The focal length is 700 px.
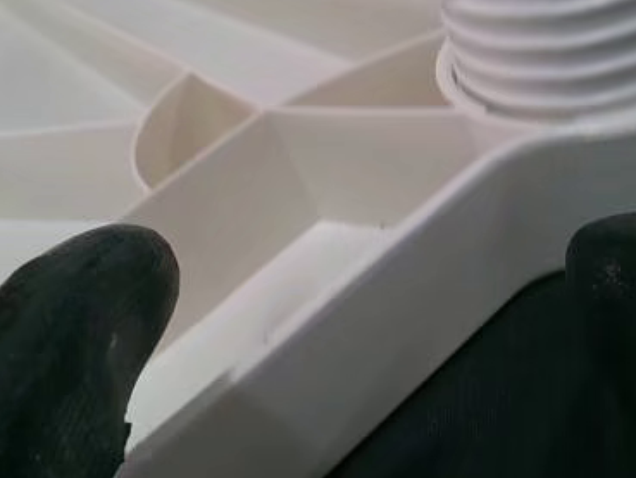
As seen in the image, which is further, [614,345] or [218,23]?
[218,23]

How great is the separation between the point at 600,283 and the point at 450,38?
2.10 inches

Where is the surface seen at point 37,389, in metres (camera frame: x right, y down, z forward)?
(-0.026, 0.014, 0.066)

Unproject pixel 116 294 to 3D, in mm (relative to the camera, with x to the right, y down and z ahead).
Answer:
(-23, 6, 81)

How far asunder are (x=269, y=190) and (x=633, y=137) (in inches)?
3.08

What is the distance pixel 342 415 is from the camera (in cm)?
12.3

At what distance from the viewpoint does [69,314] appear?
0.073 meters

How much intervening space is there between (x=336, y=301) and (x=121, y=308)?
0.119 ft

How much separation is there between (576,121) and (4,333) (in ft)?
0.282

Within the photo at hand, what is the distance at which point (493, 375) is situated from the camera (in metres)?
0.124

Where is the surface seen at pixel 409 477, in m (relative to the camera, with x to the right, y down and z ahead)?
(0.015, 0.039, 0.119)

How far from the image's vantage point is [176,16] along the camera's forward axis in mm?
249

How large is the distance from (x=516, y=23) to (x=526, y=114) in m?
0.015

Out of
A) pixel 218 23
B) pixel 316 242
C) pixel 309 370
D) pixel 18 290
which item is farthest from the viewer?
pixel 218 23

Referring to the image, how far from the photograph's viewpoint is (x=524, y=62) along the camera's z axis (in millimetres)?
107

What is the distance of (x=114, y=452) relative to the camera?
8.0cm

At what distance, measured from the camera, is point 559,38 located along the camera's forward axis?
0.335 ft

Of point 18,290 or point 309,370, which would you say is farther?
point 309,370

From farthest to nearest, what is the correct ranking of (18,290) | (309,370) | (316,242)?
(316,242) > (309,370) > (18,290)

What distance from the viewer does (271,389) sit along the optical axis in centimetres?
10.8

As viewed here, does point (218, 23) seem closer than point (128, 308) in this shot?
No

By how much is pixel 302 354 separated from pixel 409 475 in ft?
0.096

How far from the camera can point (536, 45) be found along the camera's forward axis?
0.340 ft
